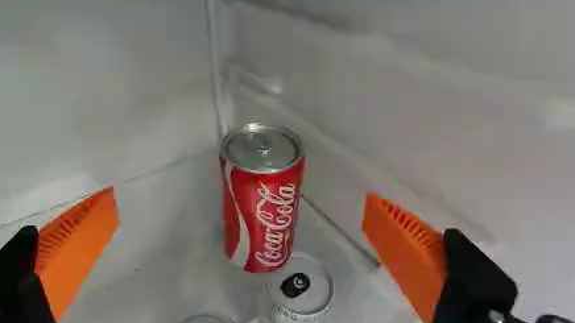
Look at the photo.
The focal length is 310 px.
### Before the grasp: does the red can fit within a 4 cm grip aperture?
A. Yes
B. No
B

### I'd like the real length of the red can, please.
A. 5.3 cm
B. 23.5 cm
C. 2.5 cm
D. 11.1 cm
D

